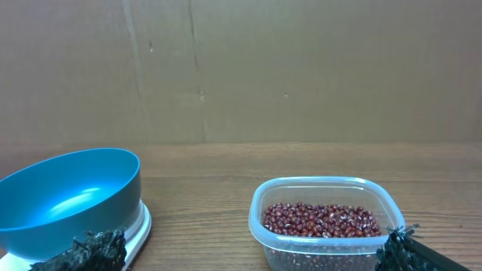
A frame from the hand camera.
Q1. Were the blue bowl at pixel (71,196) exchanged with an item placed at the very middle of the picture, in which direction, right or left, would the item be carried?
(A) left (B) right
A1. (A)

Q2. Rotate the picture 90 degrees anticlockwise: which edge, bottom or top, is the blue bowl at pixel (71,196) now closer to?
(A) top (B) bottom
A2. (B)

